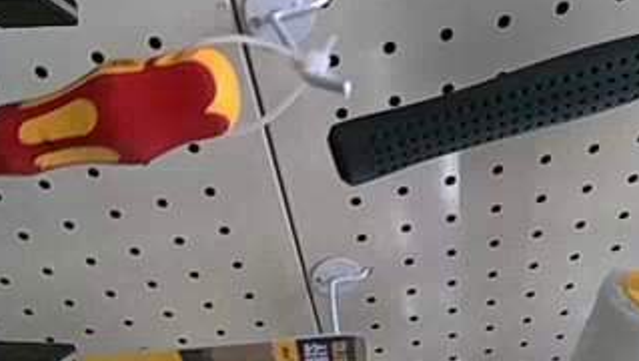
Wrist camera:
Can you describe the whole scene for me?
A pale pegboard with rows of dark holes fills the background, with white metal hooks fixed to it. A red and yellow handle with a pale plastic tie is on the left, and a black textured handle comes in from the right. Part of a yellow and dark printed package shows along the bottom edge.

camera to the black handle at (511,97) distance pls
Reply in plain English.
Somewhere near 155 mm.

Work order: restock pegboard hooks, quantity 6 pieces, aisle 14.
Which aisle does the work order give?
Aisle 14

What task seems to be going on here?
Handling tools at a pegboard display

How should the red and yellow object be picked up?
Grip it firmly around its handle

